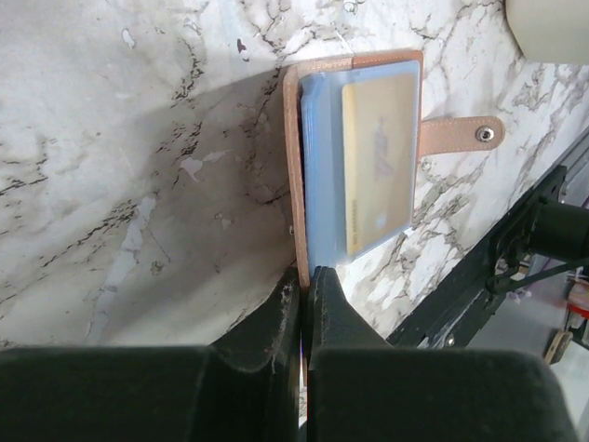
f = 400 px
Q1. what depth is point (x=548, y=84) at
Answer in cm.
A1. Depth: 36.9 centimeters.

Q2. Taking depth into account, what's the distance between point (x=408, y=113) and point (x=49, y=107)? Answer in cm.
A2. Roughly 16.2 centimeters.

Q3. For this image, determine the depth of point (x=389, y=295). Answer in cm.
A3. Estimated at 27.1 centimeters.

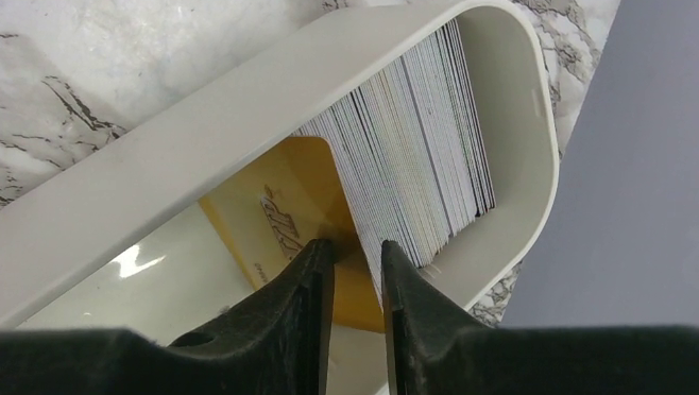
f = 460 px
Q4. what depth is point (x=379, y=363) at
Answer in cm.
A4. Depth: 16.5 centimeters.

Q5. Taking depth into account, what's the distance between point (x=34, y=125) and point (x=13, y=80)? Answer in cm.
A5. Roughly 1.4 centimeters.

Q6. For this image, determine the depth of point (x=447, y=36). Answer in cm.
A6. Estimated at 16.3 centimeters.

